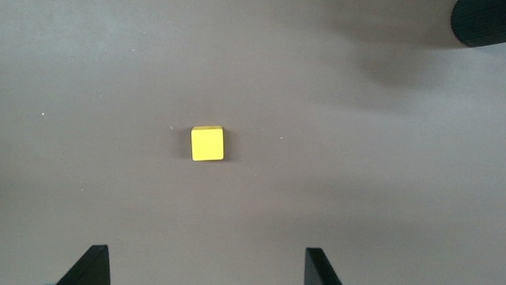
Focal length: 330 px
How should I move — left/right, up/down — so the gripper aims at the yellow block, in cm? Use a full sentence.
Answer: Along its own axes, the gripper should go toward the yellow block by 2.4 centimetres to the left and 0.2 centimetres up.
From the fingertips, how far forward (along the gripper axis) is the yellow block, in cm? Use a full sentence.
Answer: To be level with the yellow block, the gripper must still advance 37.1 centimetres.
